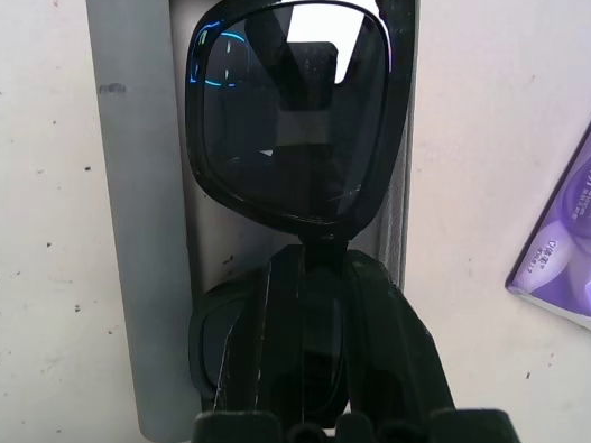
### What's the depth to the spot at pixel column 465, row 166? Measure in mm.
204 millimeters

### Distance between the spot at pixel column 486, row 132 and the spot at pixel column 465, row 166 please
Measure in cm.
1.8 centimeters

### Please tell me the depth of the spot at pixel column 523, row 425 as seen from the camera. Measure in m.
0.269 meters

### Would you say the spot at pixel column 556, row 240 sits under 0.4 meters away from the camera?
Yes

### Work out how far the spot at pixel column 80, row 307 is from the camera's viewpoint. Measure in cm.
15.2 centimeters

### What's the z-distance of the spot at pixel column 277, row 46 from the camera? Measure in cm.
10.5 centimeters

